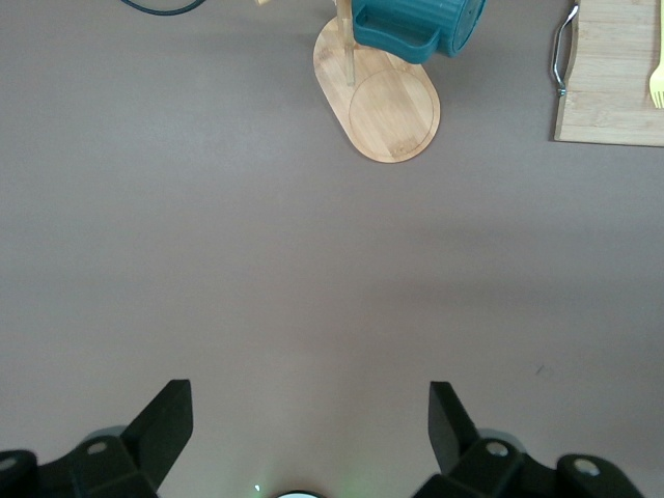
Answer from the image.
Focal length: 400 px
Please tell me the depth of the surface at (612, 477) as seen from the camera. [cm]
Roughly 9.5 cm.
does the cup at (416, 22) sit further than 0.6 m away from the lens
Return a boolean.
false
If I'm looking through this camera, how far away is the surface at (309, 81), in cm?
57.4 cm, roughly.
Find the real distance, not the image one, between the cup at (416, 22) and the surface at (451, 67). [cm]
They're about 26.1 cm apart.
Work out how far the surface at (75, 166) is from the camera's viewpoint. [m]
0.603 m.
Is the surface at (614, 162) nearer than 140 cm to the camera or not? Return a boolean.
true
